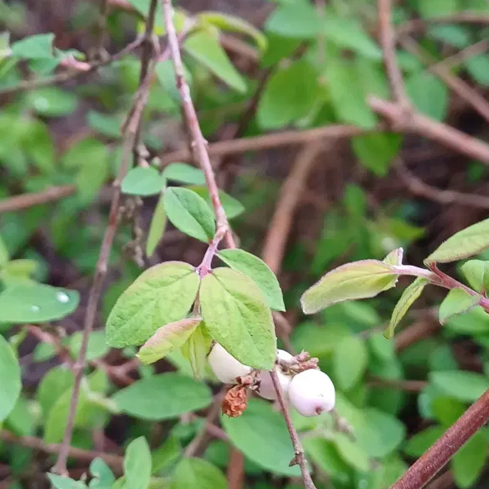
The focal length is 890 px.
Please report the distance between the lens and the young green leaf located at (481, 237). About 15.6 centimeters
quick q: the pair of white berries located at (295, 388) under 24 centimeters from the cam? True or false? True
How much distance separates the camera from the point at (334, 448)? About 23.1 centimeters
Depth estimate for the point at (176, 323), please. About 15.0 centimeters
Tell me how far it is between the young green leaf located at (481, 237) and the pair of white berries located at (295, 388). About 4.3 centimeters
